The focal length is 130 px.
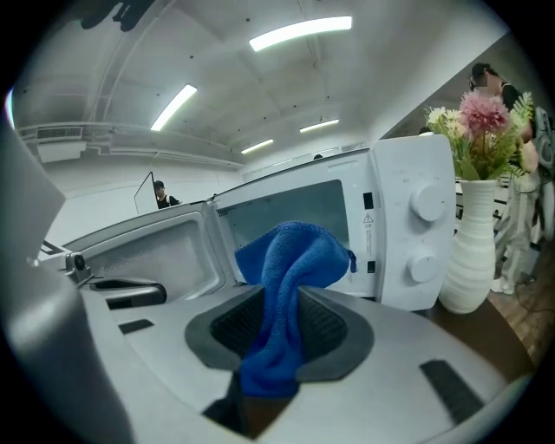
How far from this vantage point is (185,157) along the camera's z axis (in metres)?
3.095

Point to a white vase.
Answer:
(473,252)

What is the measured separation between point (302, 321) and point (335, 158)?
192 mm

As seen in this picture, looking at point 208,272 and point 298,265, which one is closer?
point 298,265

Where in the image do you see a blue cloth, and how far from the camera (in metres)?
(282, 285), 0.105 metres

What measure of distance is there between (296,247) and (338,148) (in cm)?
541.0

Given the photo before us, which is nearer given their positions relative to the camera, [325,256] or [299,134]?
[325,256]

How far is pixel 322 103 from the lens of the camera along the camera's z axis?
3.265m

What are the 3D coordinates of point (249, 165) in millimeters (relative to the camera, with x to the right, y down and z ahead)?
(-1326, -2462, 5308)

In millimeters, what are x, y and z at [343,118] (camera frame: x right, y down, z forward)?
(2350, -3831, 3793)

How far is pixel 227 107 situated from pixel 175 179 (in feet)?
8.253

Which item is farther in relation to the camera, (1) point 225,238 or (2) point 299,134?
(2) point 299,134

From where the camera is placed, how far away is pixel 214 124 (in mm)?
3260

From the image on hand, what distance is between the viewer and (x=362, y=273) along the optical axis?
0.188 meters

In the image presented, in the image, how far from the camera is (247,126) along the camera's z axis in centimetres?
391.6

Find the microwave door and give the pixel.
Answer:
(156, 252)

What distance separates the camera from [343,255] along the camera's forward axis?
117 millimetres

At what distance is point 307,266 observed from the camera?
109 millimetres

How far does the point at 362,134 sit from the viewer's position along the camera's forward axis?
3823mm

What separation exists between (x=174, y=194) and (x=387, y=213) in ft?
14.336
